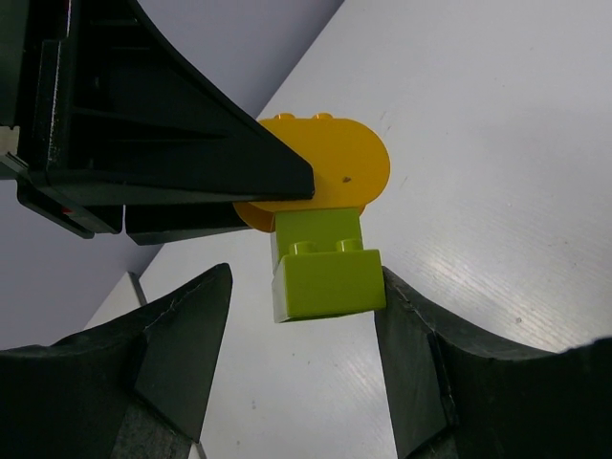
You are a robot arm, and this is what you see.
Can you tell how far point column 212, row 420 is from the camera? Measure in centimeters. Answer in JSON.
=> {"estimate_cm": 43.4}
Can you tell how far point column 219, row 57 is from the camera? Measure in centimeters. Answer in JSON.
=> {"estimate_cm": 65.3}
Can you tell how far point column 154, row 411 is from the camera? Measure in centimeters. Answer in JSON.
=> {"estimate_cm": 8.1}
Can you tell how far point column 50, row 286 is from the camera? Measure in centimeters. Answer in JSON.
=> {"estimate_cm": 66.1}
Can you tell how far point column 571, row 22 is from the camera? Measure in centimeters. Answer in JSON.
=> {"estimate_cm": 37.1}
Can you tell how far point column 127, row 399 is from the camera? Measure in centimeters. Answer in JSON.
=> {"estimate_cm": 7.0}
